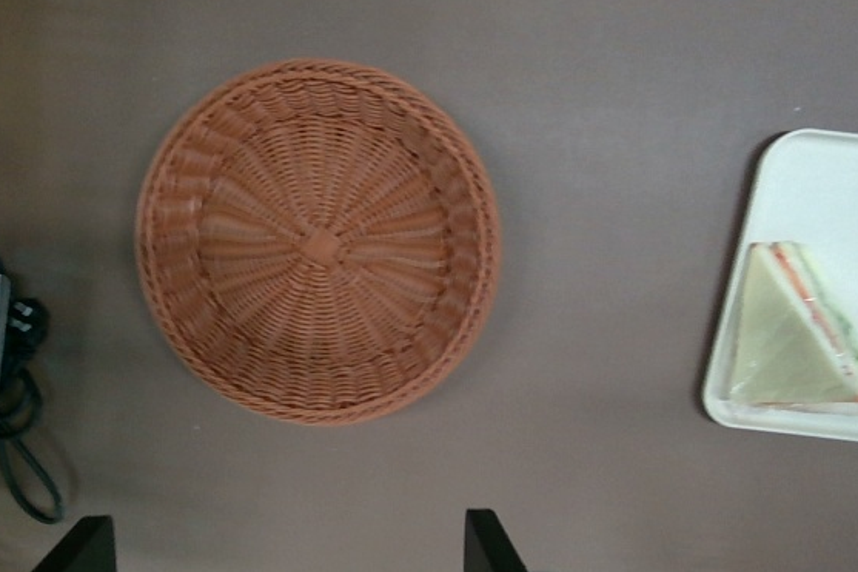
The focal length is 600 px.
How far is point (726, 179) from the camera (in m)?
0.511
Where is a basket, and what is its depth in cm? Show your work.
Position in the image: (318, 230)
Opposite edges: (189, 112), (449, 373)
Span in pixels = sqrt((449 - 189)**2 + (373 - 112)**2) = 368 px
Physical span ~ 29.4 cm
Depth = focal length * physical span / span in pixels = 600 * 29.4 / 368 = 47.9 cm
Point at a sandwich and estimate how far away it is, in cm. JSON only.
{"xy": [800, 356], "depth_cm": 47.6}
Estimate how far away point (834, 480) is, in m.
0.569
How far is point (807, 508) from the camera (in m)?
0.576
